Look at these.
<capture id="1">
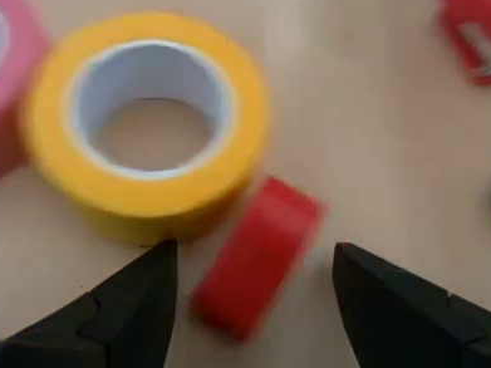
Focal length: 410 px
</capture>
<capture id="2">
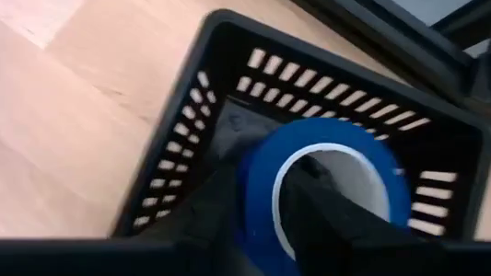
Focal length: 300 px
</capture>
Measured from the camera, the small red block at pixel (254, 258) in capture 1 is 9.3 cm away.
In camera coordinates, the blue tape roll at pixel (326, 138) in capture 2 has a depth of 10.9 cm.
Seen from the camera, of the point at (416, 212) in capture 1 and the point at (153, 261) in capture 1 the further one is the point at (416, 212) in capture 1.
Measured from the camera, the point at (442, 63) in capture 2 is 15.5 cm away.
